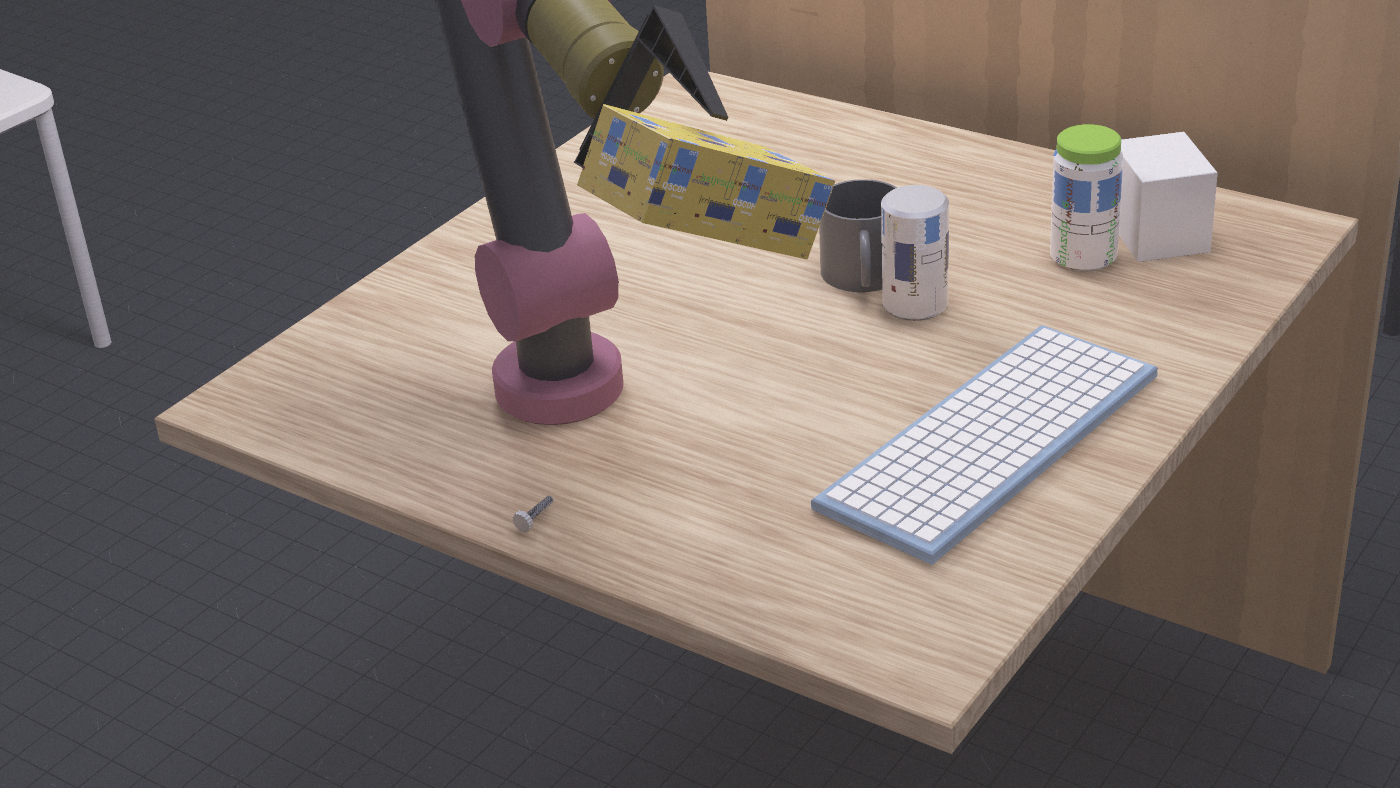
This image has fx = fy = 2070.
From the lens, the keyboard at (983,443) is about 1.85m away.
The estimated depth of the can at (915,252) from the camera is 2.01m.
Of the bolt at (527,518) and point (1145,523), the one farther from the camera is point (1145,523).
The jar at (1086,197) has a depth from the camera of 2.07m.
